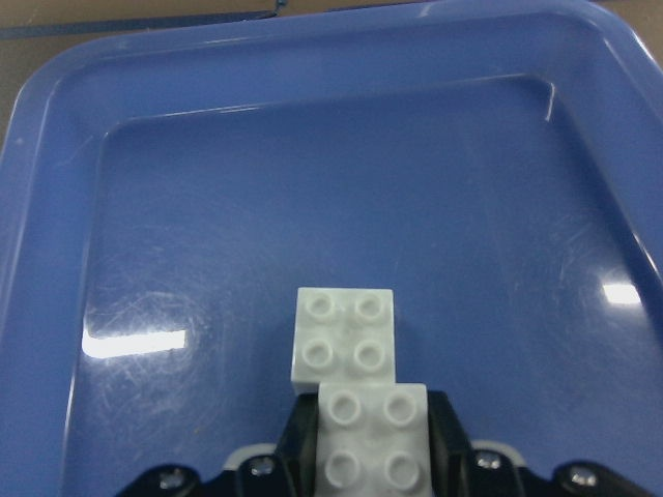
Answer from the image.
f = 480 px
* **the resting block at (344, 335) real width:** 1.2 inches
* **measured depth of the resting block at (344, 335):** 6.0 inches
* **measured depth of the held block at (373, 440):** 5.3 inches
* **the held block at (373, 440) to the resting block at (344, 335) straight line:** 1.3 inches
